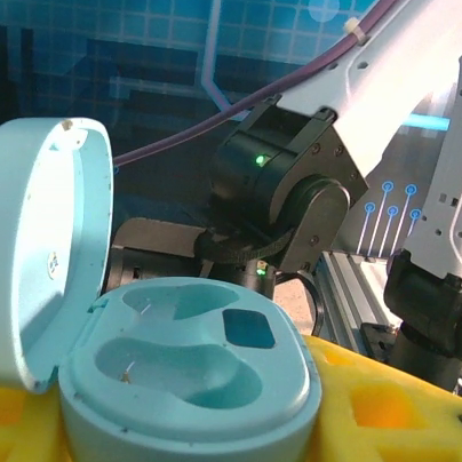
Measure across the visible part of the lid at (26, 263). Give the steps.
True size ≈ 3.8 cm
Opposite edges: (10, 386), (46, 119)
Apparent size = √((46 − 10)² + (386 − 119)²) = 269 px
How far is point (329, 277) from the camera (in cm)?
67.3
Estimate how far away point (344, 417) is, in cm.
6.2
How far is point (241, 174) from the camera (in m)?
0.258
